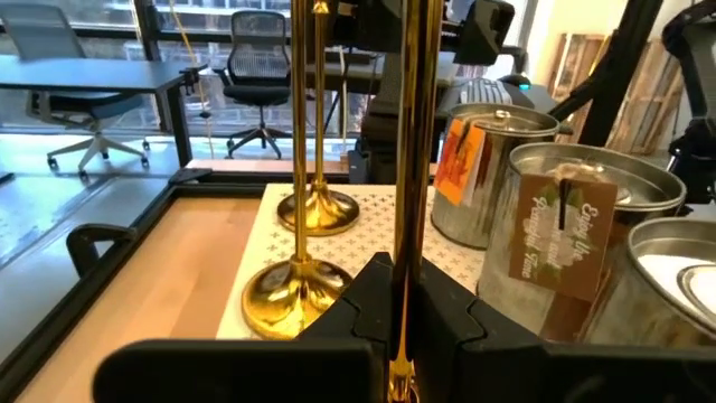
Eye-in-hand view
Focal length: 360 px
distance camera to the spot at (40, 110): 236.7 cm
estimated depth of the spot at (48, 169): 264.8 cm
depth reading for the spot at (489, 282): 20.7 cm
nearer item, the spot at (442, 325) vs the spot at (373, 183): The spot at (442, 325)
